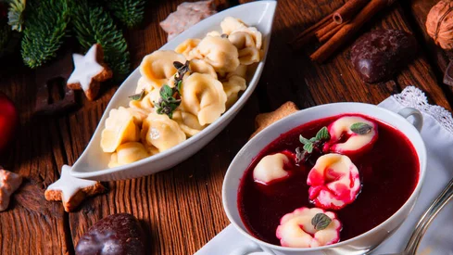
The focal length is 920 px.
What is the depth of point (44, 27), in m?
0.797
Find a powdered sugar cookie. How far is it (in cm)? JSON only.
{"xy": [71, 189], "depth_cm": 69.7}
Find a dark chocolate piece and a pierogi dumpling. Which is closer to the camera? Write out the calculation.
Dark chocolate piece: at (114, 244), depth ≈ 64.2 cm
Pierogi dumpling: at (308, 229), depth ≈ 55.6 cm
Compare the depths: 55.6 < 64.2
Answer: pierogi dumpling
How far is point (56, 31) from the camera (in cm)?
79.6
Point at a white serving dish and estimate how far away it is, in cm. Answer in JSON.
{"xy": [335, 248], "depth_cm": 54.1}
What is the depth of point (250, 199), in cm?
59.1
